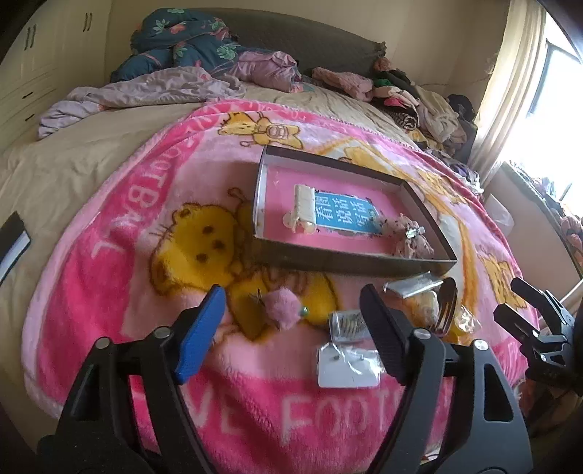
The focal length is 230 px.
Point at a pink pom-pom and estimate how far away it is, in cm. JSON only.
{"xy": [282, 303], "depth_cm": 18.4}
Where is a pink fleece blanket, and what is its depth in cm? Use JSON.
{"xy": [164, 229], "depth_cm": 24.0}
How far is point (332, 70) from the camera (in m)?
1.57
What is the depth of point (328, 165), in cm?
40.3
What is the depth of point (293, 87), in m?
1.06
